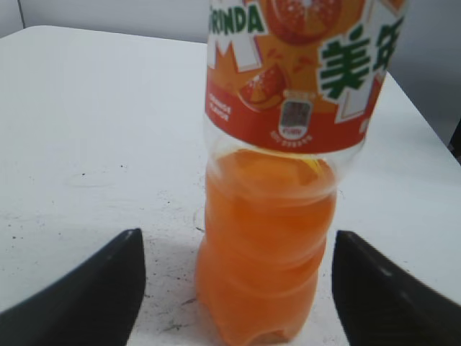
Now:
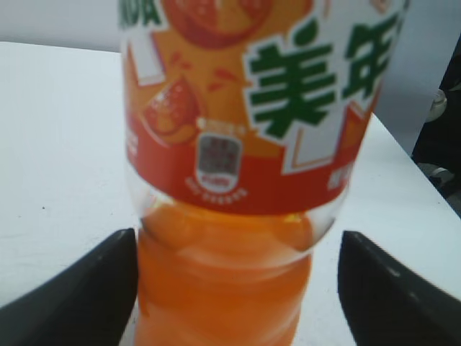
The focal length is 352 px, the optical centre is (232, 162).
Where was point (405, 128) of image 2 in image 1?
[445, 120]
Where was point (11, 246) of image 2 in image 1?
[103, 192]
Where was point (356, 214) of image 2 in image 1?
[386, 188]
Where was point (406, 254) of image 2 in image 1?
[430, 223]
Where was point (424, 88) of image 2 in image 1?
out of view
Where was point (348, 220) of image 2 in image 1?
[379, 192]
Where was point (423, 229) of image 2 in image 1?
[449, 205]
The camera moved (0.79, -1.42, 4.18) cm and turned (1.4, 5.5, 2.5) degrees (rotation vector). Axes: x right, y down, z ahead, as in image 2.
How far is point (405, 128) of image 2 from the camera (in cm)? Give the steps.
Match in image 1: (445, 120)
Lens distortion: small
Without the rotation = (445, 120) rotated by (-1.4, -5.5, -2.5) degrees = (399, 123)
Shift in x = 399 − 405 = -6 px, too small to triangulate
Depth ≈ 63.6 cm
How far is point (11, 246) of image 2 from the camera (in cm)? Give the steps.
Match in image 1: (103, 192)
Lens distortion: small
Without the rotation = (103, 192) rotated by (-1.4, -5.5, -2.5) degrees = (64, 209)
Shift in x = 64 − 11 = 53 px
Pixels from centre = 64 − 232 = -168 px
Depth = (focal length × move right − pixels from centre × move ahead) / shift = (352 × 0.79 − (-168) × 4.18) / 53 = (278.08 − (-702.24)) / 53 = 980.32 / 53 = 18.5 cm
